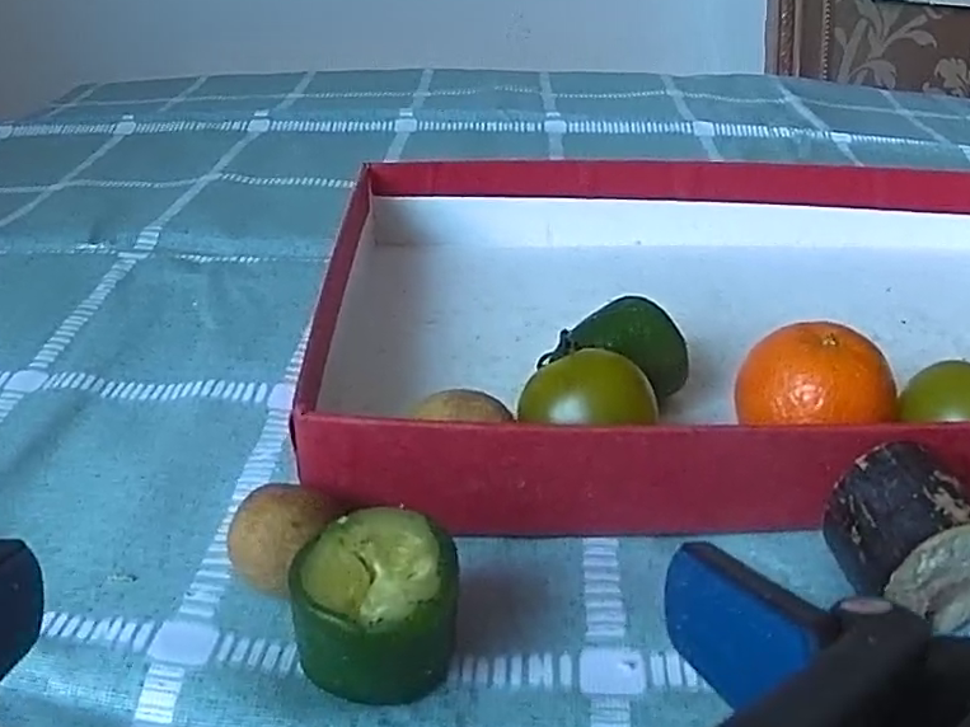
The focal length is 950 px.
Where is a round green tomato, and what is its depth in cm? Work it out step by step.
Pixel: (584, 388)
Edge pixels: (525, 387), (651, 387)
Apparent size = 651 − 525 = 126 px
Real size ≈ 3.2 cm
Depth = focal length × real size ÷ apparent size = 950 × 3.2 ÷ 126 = 24.1 cm
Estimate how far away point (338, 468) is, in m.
0.216
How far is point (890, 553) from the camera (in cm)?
17.0
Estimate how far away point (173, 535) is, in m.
0.230
